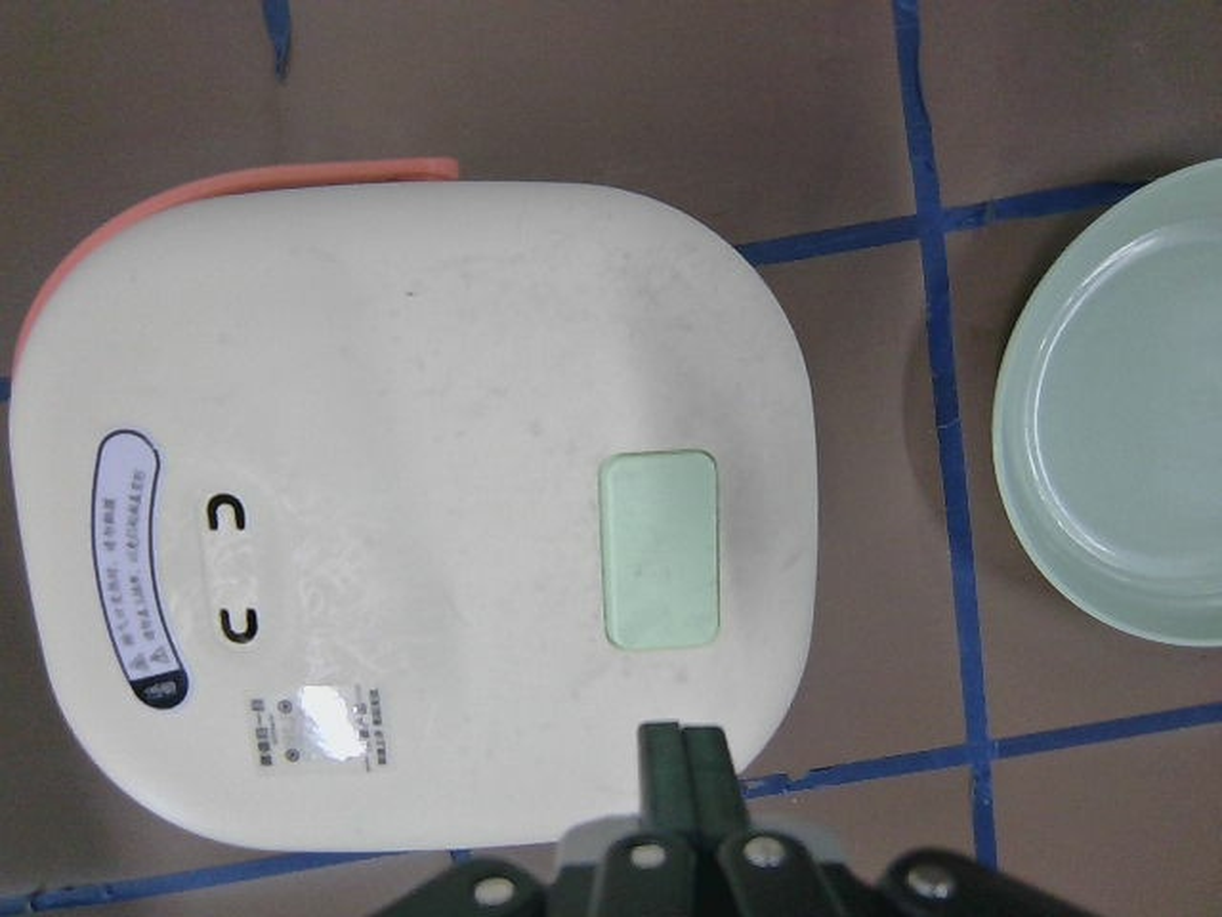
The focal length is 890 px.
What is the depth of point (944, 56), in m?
0.35
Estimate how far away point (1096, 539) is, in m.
0.38
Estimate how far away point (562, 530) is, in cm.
19.3
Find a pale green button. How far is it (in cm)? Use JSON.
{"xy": [655, 495], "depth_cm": 19.2}
